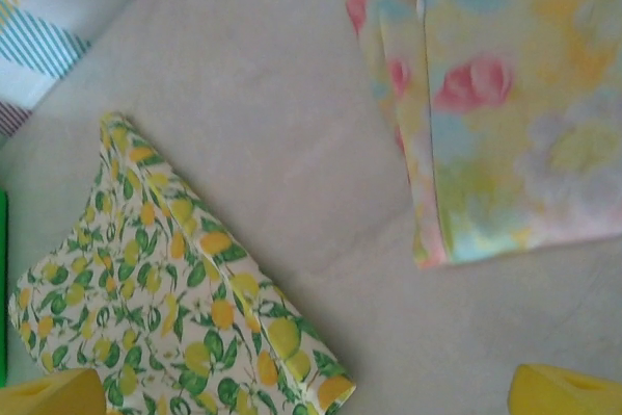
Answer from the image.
Taking leftward in the camera view as positive, is the sideways position of the pastel floral skirt near (x=511, y=119) minus that of the gripper positive or negative?

negative

A tight bounding box around the folded lemon-print skirt near (x=179, y=337) must grow to also include the pastel floral skirt near (x=511, y=119). Which side edge has to be pushed outward, the left or right one?

right

Which of the folded lemon-print skirt near (x=179, y=337) or the pastel floral skirt near (x=511, y=119) has the larger y coordinate if y increases upward in the image?

the pastel floral skirt

Is it true that the folded lemon-print skirt near (x=179, y=337) is anywhere but the left half of the image?

no

